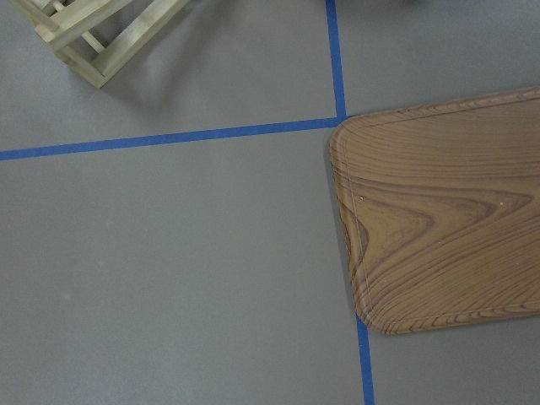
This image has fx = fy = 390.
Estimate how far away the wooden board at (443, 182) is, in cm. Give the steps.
True span ~ 21.4 cm
Opposite edges: (432, 105), (464, 323)
Span in the image = sqrt((464 - 432)**2 + (323 - 105)**2) = 220 px
Depth = focal length * true span / span in the image = 390 * 21.4 / 220 = 37.9 cm
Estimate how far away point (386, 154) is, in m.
0.389
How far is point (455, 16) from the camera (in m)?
0.403
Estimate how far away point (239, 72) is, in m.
0.417
